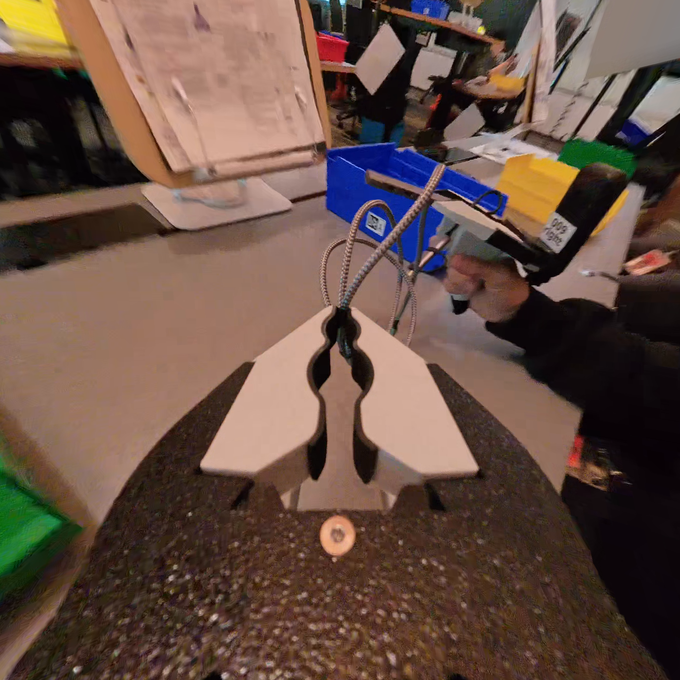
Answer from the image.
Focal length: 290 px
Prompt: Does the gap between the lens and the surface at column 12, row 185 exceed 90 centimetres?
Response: yes

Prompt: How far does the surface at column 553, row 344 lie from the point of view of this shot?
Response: Its depth is about 13.7 inches.

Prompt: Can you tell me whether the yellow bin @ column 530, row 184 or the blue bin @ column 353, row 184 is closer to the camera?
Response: The blue bin is in front.

